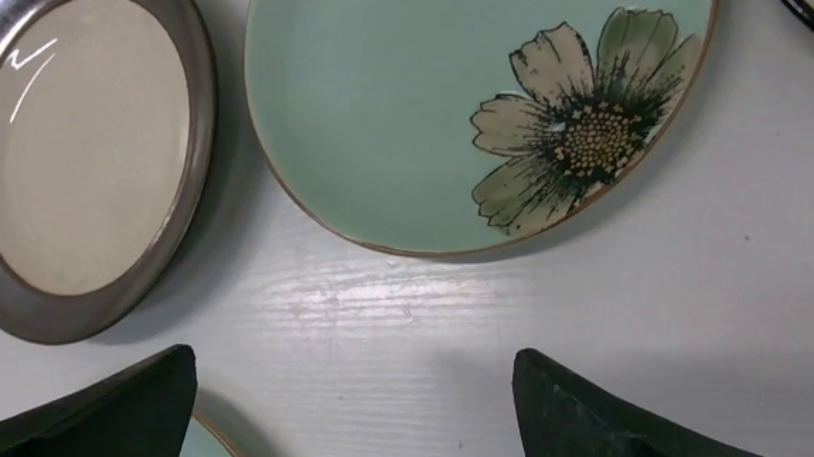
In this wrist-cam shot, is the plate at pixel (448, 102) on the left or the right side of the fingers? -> right
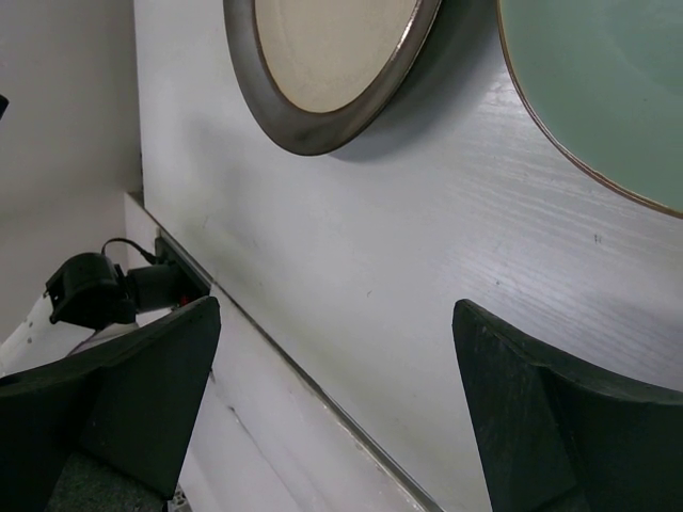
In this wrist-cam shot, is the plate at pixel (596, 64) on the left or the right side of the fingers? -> right
